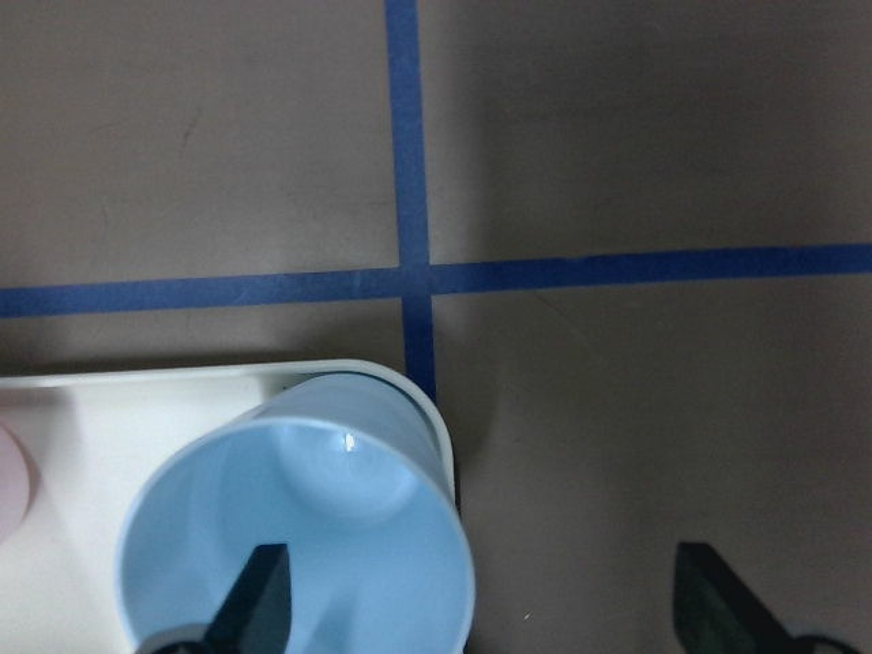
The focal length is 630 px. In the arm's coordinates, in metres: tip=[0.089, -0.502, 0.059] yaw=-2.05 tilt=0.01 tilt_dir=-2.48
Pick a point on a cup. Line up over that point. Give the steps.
Cup: pixel (331, 470)
Spot straight below the gripper: (474, 473)
Offset right in the picture ≈ -0.049 m
Offset up in the picture ≈ 0.003 m
Picture right, in the arm's axes = (cos(yaw), sin(yaw)) = (cos(-2.05), sin(-2.05)) = (-0.461, -0.887)
Picture up, in the arm's axes = (-sin(yaw), cos(yaw)) = (0.887, -0.461)
Move = offset right × picture right + offset up × picture up = -0.049 × (-0.461, -0.887) + 0.003 × (0.887, -0.461) = (0.025, 0.042) m
Target = tip + move = (0.089, -0.502) + (0.025, 0.042) = (0.114, -0.460) m
Length of the move = √(0.025² + 0.042²) = 0.049 m
Lined up before the move (within 0.02 m)? 0.049 ≥ 0.02, so no
